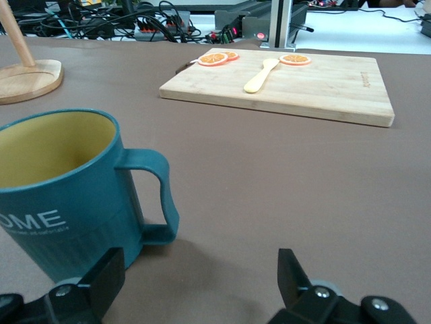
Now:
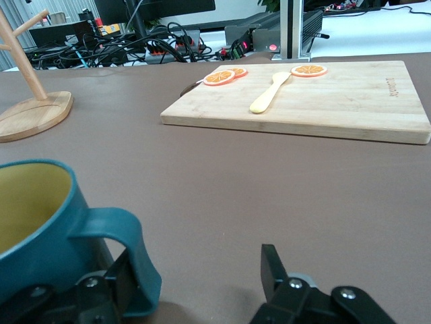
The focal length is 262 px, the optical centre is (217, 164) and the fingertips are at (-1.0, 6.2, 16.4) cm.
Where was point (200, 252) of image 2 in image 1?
[207, 201]
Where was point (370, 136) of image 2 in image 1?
[345, 117]
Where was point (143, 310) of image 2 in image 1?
[162, 240]
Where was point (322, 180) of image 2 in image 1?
[307, 151]
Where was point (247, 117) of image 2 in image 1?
[242, 96]
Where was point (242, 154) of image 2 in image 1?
[237, 127]
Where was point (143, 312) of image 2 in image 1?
[162, 241]
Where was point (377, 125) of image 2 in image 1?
[352, 109]
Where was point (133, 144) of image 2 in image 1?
[134, 114]
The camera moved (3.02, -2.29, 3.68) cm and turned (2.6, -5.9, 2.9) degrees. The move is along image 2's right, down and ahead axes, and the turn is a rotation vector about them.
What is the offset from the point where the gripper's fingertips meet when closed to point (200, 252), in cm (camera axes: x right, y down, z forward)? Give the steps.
Match in image 1: (207, 201)
Lens distortion: small
Without the rotation = (207, 201) rotated by (-2.6, 5.9, -2.9) degrees = (236, 213)
Parallax in y = 213 − 252 = -39 px
Pixels from centre = 213 − 164 = 49 px
Depth = (focal length × move down − pixels from centre × move ahead) ÷ parallax = (262 × (-2.29) − 49 × 3.68) ÷ (-39) = (-599.98 − 180.32) ÷ (-39) = -780.3 ÷ (-39) = 20.0 cm
Right of the camera = (x − centre x) × depth ÷ focal length = (200 − 217) × 20.0 ÷ 262 = -1.3 cm
Down from the camera = (y − centre y) × depth ÷ focal length = (252 − 164) × 20.0 ÷ 262 = 6.7 cm
From the fingertips = (right, down, depth) − fingertips = (-1.3, 6.7, 20.0) − (-1.0, 6.2, 16.4) = (-0.3, 0.5, 3.6) cm
Between the fingers? no
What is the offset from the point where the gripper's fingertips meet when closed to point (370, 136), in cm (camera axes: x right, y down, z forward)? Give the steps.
Match in image 1: (345, 117)
Lens distortion: small, but there's too little parallax to triangulate reliably
Estimated depth ≈ 28.2 cm
Right of the camera ≈ 16.6 cm
Down from the camera ≈ -3.1 cm
From the fingertips = (right, down, depth) − fingertips = (16.6, -3.1, 28.2) − (-1.0, 6.2, 16.4) = (17.6, -9.3, 11.8) cm
Between the fingers? no
